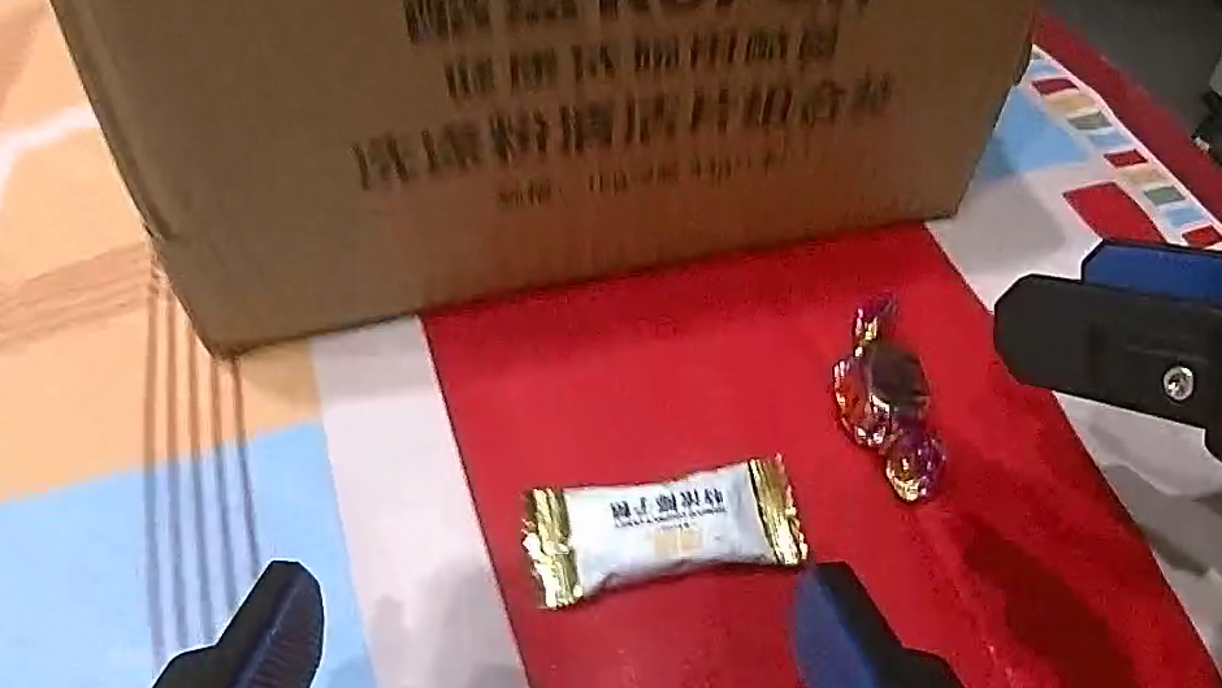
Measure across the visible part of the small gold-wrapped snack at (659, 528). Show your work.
Actual size ~ 5.9 cm
Endpoints: (526, 552), (794, 505)
Apparent size = sqrt((794 - 526)**2 + (552 - 505)**2) = 272 px
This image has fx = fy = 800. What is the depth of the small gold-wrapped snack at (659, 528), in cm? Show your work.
Depth = focal length * actual size / apparent size = 800 * 5.9 / 272 = 17.4 cm
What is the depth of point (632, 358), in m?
0.203
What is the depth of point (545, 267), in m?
0.206
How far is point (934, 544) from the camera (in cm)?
16.8
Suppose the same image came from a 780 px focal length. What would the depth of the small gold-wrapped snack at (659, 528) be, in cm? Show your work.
Depth = focal length * actual size / apparent size = 780 * 5.9 / 272 = 16.9 cm
